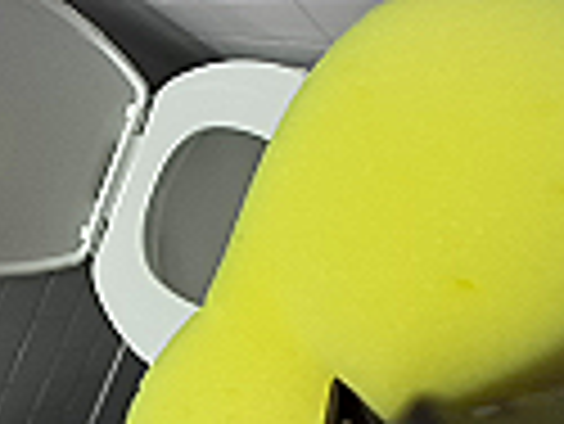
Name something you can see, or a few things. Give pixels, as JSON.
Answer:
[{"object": "sponge", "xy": [462, 214]}]

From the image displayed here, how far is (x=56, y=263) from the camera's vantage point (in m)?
0.569

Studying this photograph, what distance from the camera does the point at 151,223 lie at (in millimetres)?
565

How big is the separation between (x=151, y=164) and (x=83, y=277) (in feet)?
1.672

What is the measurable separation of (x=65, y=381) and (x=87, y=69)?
77.8cm

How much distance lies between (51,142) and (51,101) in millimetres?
53

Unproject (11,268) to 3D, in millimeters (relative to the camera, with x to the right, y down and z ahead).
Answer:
(-357, 75, 535)

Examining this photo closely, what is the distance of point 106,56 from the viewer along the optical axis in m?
0.563

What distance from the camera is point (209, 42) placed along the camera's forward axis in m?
0.660

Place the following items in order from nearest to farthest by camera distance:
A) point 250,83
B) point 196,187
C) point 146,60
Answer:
1. point 250,83
2. point 196,187
3. point 146,60

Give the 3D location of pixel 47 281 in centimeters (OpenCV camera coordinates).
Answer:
(-51.0, 15.3, 88.0)

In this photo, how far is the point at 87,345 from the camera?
0.985 metres

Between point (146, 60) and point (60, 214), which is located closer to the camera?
point (60, 214)

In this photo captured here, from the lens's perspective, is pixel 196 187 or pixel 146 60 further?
pixel 146 60

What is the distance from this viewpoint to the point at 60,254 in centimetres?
57.3

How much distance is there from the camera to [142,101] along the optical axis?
23.49 inches

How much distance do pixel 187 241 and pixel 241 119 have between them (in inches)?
9.06

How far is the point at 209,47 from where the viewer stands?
0.682 m
